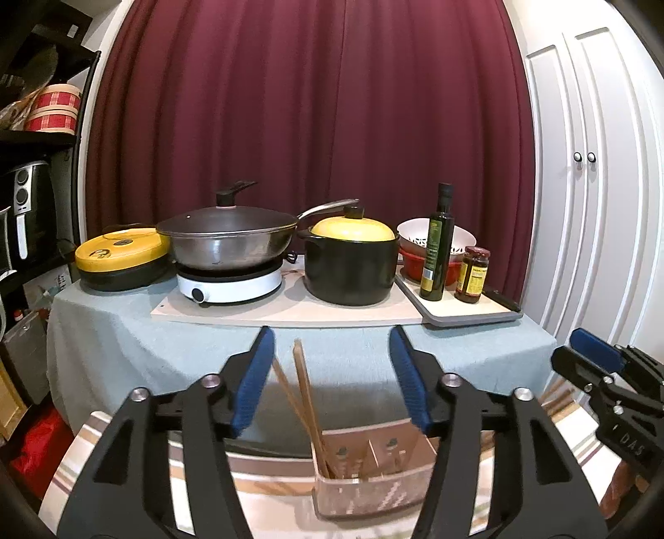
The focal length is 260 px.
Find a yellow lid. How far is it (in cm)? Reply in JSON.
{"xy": [352, 229], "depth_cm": 51.9}
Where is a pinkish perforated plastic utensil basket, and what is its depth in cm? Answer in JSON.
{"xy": [374, 483], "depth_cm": 16.5}
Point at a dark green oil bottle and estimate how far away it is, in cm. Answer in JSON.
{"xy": [436, 245], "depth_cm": 52.7}
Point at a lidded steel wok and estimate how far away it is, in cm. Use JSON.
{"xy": [228, 241], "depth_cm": 42.6}
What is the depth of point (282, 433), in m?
0.373
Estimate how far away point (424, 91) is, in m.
0.743
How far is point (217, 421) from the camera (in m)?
0.063
